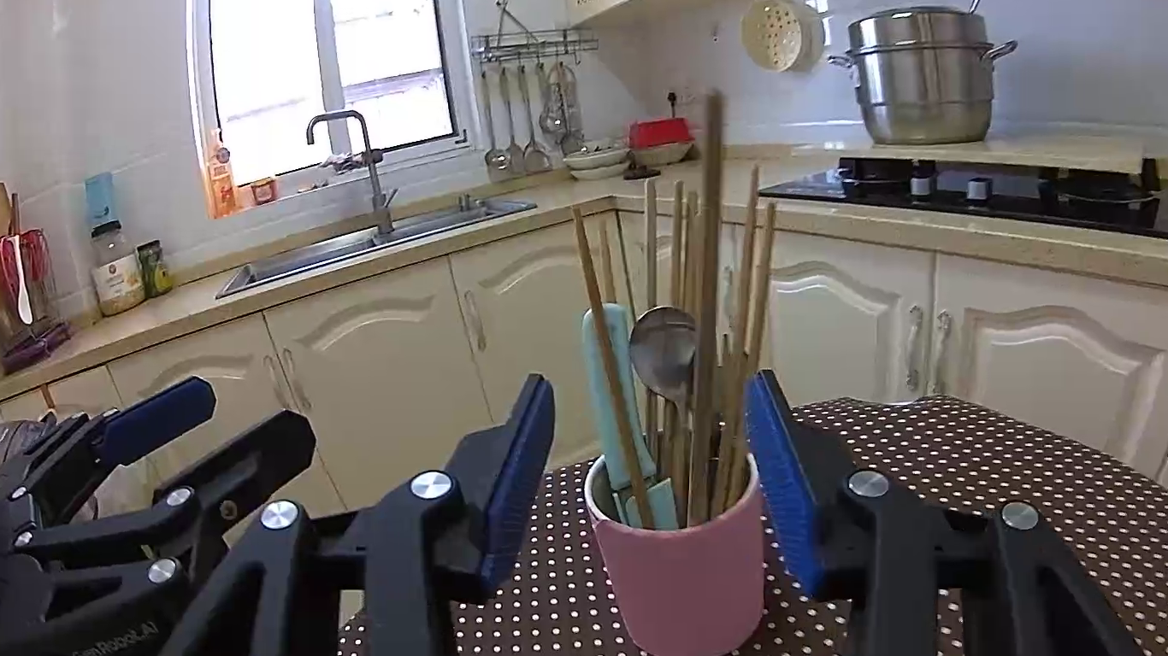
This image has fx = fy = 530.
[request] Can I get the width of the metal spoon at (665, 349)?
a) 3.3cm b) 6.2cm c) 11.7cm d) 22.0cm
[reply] a) 3.3cm
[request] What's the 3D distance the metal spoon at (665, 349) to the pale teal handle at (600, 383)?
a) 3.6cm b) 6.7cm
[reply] a) 3.6cm
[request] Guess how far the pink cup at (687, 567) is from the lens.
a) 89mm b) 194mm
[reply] b) 194mm
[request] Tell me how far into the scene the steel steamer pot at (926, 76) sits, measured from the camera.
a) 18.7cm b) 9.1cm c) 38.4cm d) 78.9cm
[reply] d) 78.9cm
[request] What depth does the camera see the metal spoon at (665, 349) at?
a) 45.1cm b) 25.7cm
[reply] b) 25.7cm
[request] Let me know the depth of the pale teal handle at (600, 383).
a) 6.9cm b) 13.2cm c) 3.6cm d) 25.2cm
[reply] d) 25.2cm
